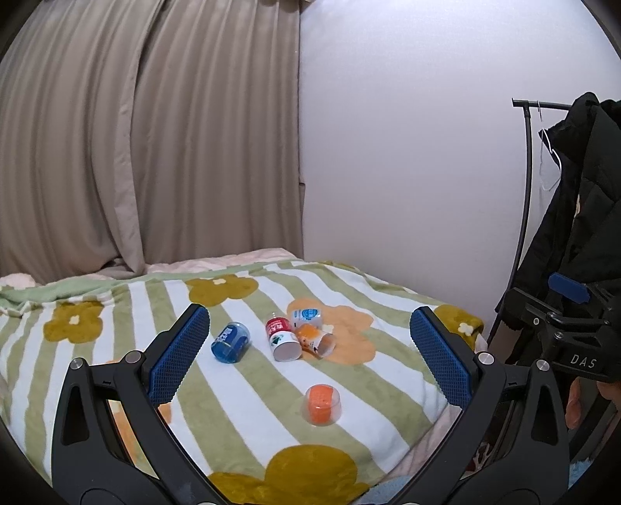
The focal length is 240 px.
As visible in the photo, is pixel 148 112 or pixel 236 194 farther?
pixel 236 194

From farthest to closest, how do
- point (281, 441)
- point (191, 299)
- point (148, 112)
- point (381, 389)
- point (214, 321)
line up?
point (148, 112) → point (191, 299) → point (214, 321) → point (381, 389) → point (281, 441)

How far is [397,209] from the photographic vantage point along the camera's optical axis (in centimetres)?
89.6

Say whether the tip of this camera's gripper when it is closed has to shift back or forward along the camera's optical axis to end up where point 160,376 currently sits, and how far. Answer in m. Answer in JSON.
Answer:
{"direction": "back", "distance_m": 0.070}

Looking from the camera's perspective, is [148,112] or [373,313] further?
[148,112]

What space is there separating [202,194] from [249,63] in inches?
31.50

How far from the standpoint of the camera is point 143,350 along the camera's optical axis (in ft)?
1.419

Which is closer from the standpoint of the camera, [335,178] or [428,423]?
[428,423]

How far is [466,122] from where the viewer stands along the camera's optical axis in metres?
0.607

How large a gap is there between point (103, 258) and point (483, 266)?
1.457 meters

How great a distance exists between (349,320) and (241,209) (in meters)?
0.856

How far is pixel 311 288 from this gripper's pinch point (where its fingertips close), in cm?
62.3

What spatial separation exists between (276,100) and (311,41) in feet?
1.576

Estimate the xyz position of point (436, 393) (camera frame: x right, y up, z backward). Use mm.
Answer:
(263, -307, -359)

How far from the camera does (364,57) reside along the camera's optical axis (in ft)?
2.817

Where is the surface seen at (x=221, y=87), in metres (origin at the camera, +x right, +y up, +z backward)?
(-0.452, 0.818, -1.014)

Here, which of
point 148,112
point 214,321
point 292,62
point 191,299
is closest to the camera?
point 214,321

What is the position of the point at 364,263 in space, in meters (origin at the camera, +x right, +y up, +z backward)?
(0.260, -0.095, -1.064)

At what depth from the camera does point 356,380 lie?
0.407m

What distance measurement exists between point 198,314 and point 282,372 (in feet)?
1.333

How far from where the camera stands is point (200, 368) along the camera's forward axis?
41.3 centimetres

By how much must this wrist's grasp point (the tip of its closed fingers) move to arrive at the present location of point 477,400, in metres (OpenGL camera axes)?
(0.049, -0.010, 0.087)

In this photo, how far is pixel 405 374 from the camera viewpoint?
16.06 inches

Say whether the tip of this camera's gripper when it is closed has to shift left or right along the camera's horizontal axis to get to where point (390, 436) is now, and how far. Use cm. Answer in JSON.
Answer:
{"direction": "right", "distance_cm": 13.7}

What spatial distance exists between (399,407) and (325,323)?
0.297 meters

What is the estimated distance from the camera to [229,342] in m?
0.446

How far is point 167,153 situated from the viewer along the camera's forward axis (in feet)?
3.076
